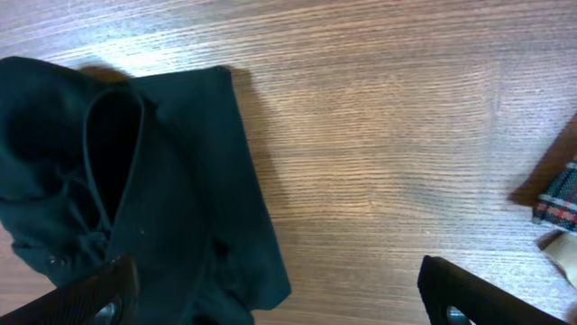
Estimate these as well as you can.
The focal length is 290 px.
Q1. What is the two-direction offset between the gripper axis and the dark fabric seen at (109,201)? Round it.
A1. Left by 0.13 meters, then down by 0.04 meters

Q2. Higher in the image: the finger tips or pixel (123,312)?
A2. The finger tips

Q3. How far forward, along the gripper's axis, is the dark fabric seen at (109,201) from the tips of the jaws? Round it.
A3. 0.10 meters

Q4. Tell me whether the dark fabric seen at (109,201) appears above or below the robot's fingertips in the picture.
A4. Above

